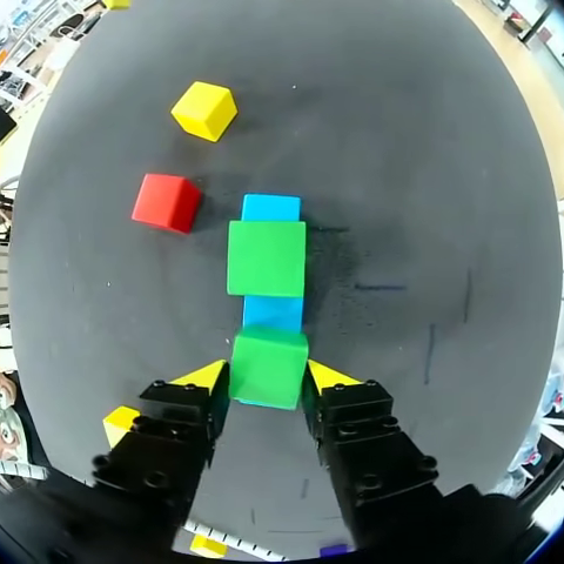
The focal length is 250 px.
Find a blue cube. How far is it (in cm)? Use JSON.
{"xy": [260, 206], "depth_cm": 12.4}
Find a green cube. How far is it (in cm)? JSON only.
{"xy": [264, 249], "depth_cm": 9.6}
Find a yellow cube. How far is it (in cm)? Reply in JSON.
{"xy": [205, 111], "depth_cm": 12.7}
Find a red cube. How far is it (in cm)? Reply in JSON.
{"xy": [168, 199], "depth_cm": 12.9}
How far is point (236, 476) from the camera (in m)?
0.16
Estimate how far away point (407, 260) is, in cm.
14.6
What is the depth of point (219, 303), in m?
0.16
